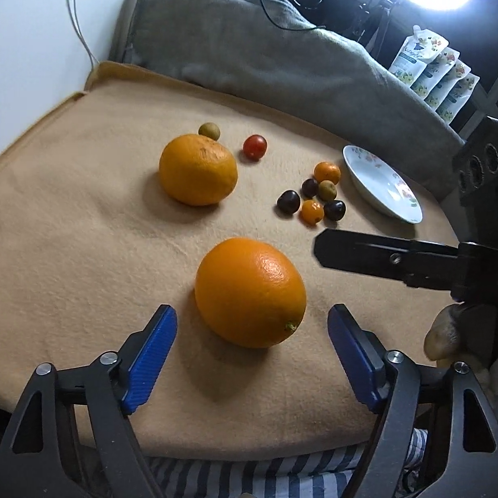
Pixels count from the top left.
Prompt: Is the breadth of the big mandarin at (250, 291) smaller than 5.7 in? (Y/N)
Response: Y

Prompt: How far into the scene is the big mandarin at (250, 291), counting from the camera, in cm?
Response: 13 cm

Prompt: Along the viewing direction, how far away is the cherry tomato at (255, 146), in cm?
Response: 28 cm

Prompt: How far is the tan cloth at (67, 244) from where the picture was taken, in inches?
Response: 6 in

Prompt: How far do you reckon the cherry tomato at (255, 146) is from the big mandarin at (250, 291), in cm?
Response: 21 cm

